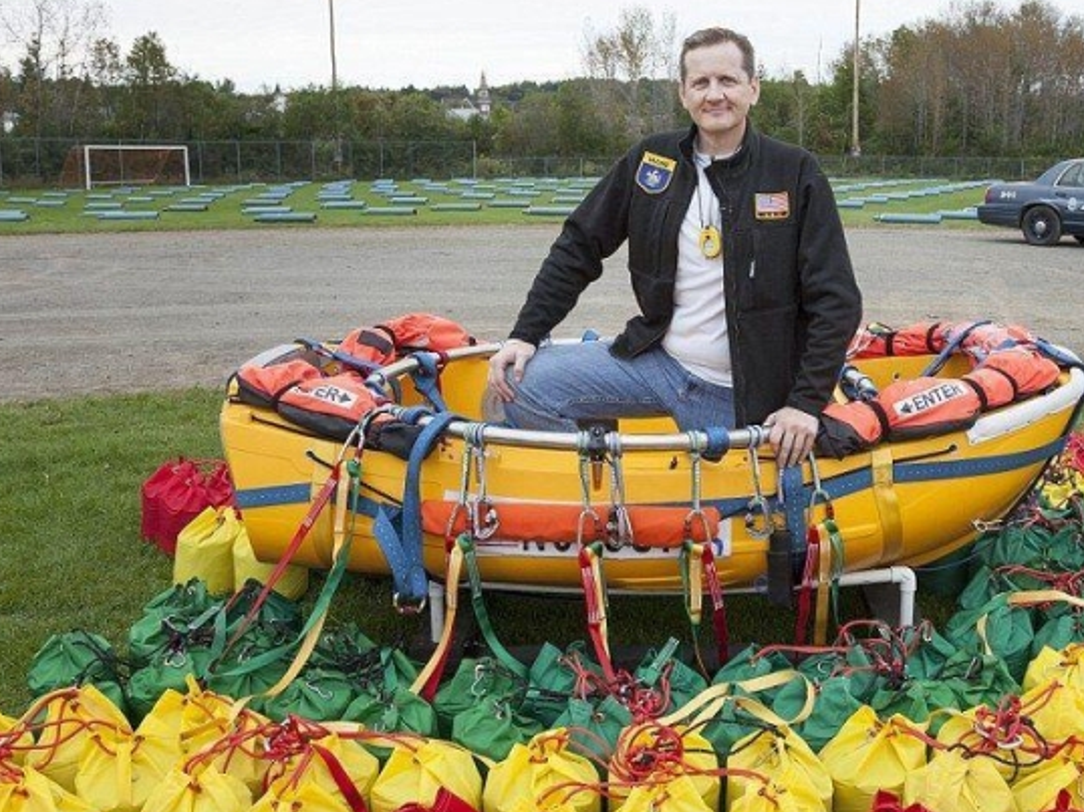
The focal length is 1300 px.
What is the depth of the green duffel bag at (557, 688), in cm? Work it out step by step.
Opposite edges: (552, 643), (552, 725)
Actual size ≈ 26.2 cm
Size in pixels = 725 - 643 = 82 px
Depth = focal length · actual size / size in pixels = 1300 · 26.2 / 82 = 415.4 cm
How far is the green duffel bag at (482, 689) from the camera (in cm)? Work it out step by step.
Opposite edges: (439, 725), (523, 681)
Actual size ≈ 30.1 cm
Size in pixels = √((523 - 439)² + (725 - 681)²) = 95 px
Depth = focal length · actual size / size in pixels = 1300 · 30.1 / 95 = 411.9 cm
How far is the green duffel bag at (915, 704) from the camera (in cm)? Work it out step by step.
Opposite edges: (870, 704), (972, 704)
Actual size ≈ 31.1 cm
Size in pixels = 972 - 870 = 102 px
Depth = focal length · actual size / size in pixels = 1300 · 31.1 / 102 = 396.4 cm
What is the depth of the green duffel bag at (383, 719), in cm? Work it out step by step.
Opposite edges: (341, 716), (437, 732)
Actual size ≈ 29.2 cm
Size in pixels = √((437 - 341)² + (732 - 716)²) = 97 px
Depth = focal length · actual size / size in pixels = 1300 · 29.2 / 97 = 391.3 cm
